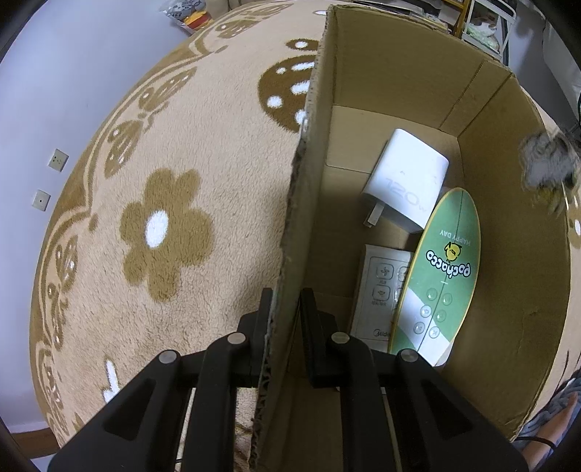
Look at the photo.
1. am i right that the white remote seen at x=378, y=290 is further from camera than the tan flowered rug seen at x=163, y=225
no
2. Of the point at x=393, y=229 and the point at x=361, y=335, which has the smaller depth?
the point at x=361, y=335
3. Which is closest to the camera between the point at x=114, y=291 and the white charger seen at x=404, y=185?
the white charger seen at x=404, y=185
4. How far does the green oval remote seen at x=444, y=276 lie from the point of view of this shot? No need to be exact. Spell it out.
twelve centimetres
